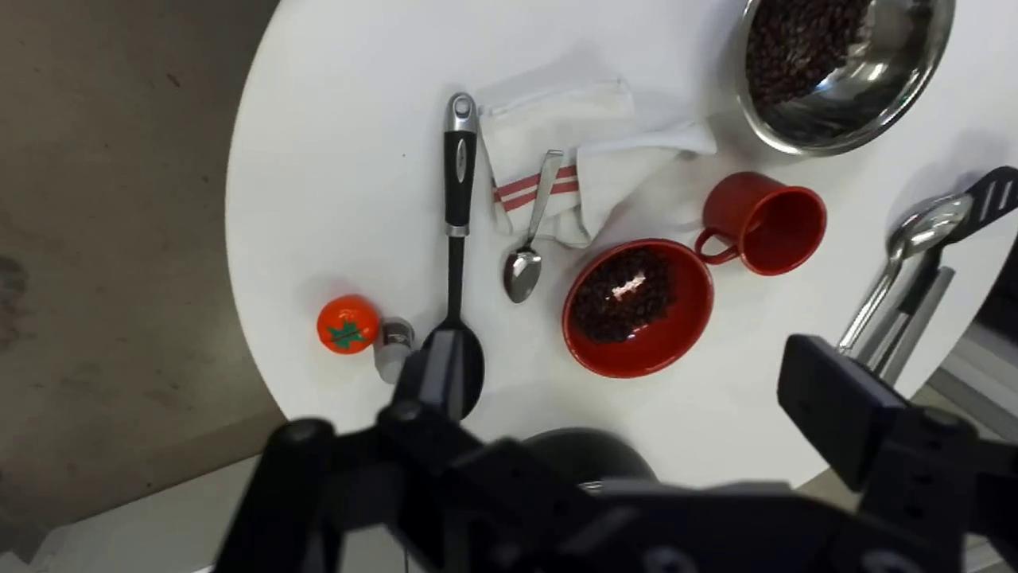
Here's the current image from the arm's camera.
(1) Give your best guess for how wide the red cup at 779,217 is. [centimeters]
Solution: I'd put it at 11.0 centimetres.
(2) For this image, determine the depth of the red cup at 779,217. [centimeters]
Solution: Looks like 57.6 centimetres.
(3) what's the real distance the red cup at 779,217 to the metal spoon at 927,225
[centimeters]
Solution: They're about 18.9 centimetres apart.
